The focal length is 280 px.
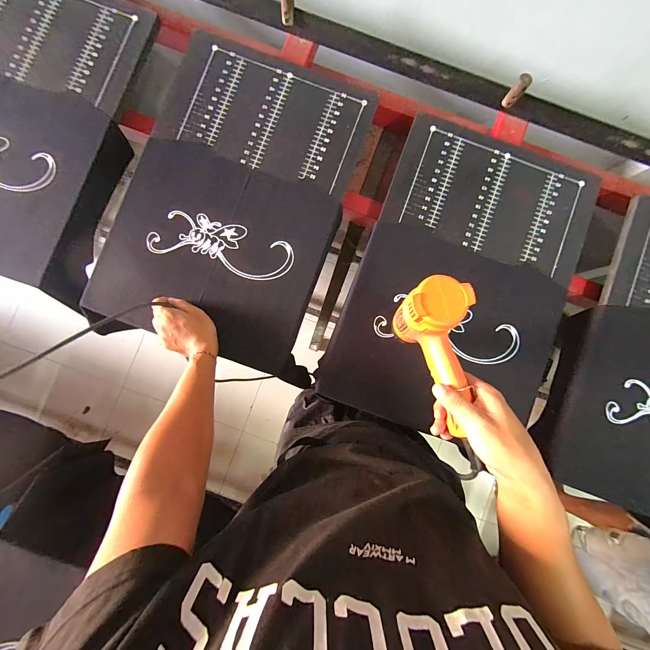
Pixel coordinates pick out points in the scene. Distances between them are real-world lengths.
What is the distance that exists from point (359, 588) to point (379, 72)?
36.62 inches

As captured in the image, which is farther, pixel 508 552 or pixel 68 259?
pixel 68 259

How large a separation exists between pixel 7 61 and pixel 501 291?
109.2cm

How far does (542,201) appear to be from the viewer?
0.580 metres

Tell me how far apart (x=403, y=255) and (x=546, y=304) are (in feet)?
0.971

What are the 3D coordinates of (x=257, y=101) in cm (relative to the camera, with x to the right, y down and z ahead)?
(-13.6, -45.0, 57.1)

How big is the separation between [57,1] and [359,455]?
104.0 cm

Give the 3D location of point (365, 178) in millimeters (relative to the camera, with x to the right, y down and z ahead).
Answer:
(97, -348, 675)

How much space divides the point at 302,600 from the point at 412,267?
1.699 ft

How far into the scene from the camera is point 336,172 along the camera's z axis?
56.1 centimetres

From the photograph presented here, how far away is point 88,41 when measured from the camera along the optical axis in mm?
570

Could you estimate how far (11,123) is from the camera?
0.563 meters

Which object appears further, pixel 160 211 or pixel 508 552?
pixel 160 211

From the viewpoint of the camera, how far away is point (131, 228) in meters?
0.556

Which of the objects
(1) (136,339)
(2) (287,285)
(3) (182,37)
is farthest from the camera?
(1) (136,339)

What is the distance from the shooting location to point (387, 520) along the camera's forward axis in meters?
0.286

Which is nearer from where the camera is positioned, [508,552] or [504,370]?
[508,552]

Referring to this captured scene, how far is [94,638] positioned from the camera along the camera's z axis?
0.181 meters

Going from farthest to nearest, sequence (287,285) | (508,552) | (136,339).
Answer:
(136,339), (287,285), (508,552)

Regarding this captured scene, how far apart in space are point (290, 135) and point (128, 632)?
2.282 ft

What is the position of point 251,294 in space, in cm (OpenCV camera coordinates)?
(-14.1, -5.8, 54.4)

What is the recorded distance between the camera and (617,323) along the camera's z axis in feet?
1.915

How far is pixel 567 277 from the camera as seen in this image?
566 millimetres
